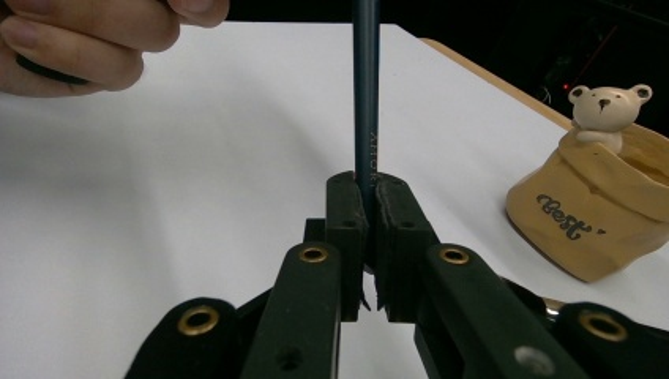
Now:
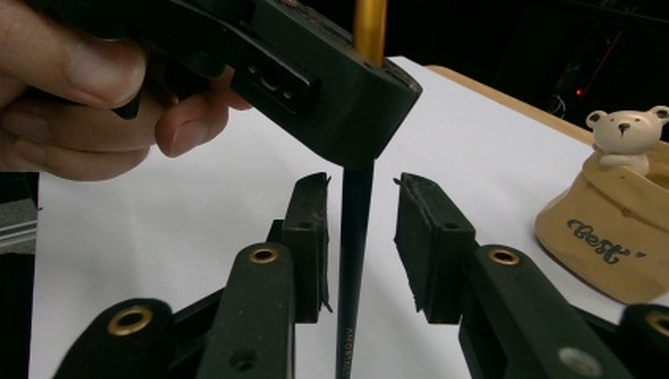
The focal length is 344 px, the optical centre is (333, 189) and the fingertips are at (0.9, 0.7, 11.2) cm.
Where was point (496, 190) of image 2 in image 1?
[473, 163]
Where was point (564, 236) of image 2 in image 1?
[532, 210]
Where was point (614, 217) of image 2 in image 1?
[582, 193]
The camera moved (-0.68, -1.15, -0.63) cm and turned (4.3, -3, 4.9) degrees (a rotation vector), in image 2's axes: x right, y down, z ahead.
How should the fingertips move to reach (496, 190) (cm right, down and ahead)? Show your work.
Match in image 1: (473, 163)
Lens distortion: small
Without the rotation = (473, 163) rotated by (-4.3, 3, -4.9) degrees = (492, 176)
Disparity in y = 176 - 190 = -14 px
Pixels from centre = 176 - 189 = -13 px
Depth = (focal length · move down - pixels from centre · move ahead) / disparity = (344 · (-1.15) - (-13) · (-0.63)) / (-14) = (-395.6 - 8.19) / (-14) = -403.79 / (-14) = 28.8 cm
Right of the camera = (x - centre x) · depth / focal length = (496 - 333) · 28.8 / 344 = 13.6 cm
Down from the camera = (y - centre y) · depth / focal length = (190 - 189) · 28.8 / 344 = 0.1 cm
From the fingertips = (right, down, depth) - fingertips = (13.6, 0.1, 28.8) - (0.9, 0.7, 11.2) = (12.7, -0.6, 17.6) cm
Between the fingers? no
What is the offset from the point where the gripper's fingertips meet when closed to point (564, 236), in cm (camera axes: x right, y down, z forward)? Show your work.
Match in image 1: (532, 210)
Lens distortion: small
Without the rotation = (532, 210) rotated by (-4.3, 3, -4.9) degrees = (560, 219)
Disparity in y = 219 - 236 = -17 px
Pixels from centre = 219 - 189 = 30 px
Depth = (focal length · move down - pixels from centre · move ahead) / disparity = (344 · (-1.15) - 30 · (-0.63)) / (-17) = (-395.6 - (-18.9)) / (-17) = -376.7 / (-17) = 22.2 cm
Right of the camera = (x - centre x) · depth / focal length = (564 - 333) · 22.2 / 344 = 14.9 cm
Down from the camera = (y - centre y) · depth / focal length = (236 - 189) · 22.2 / 344 = 3.0 cm
From the fingertips = (right, down, depth) - fingertips = (14.9, 3.0, 22.2) - (0.9, 0.7, 11.2) = (14.0, 2.3, 11.0) cm
Between the fingers? no
